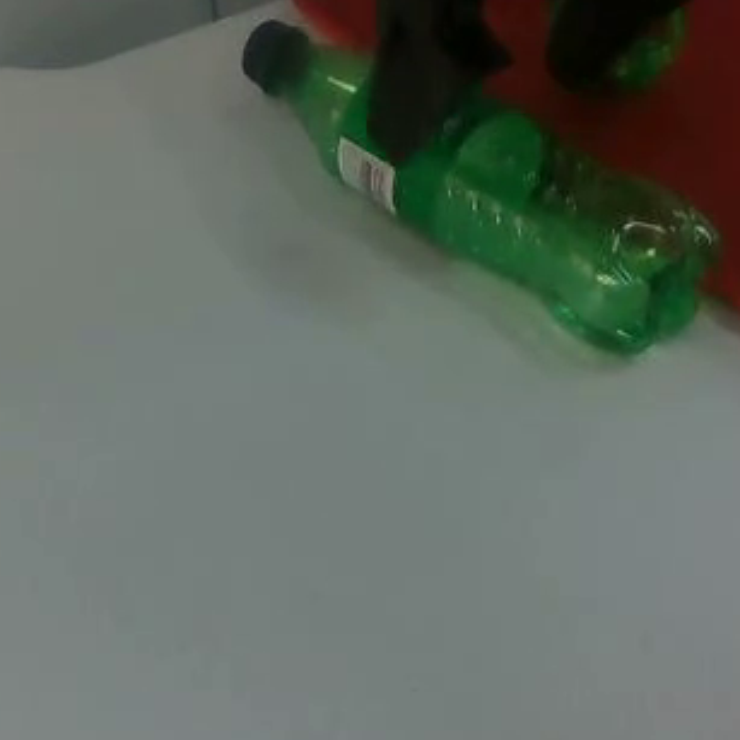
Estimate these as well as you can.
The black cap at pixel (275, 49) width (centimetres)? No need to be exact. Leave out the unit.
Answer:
3
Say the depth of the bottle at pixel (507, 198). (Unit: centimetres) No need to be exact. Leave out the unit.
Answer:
57
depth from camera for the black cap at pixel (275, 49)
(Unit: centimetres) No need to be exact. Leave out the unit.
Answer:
66
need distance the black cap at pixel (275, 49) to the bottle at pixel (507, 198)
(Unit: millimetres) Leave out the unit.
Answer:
156
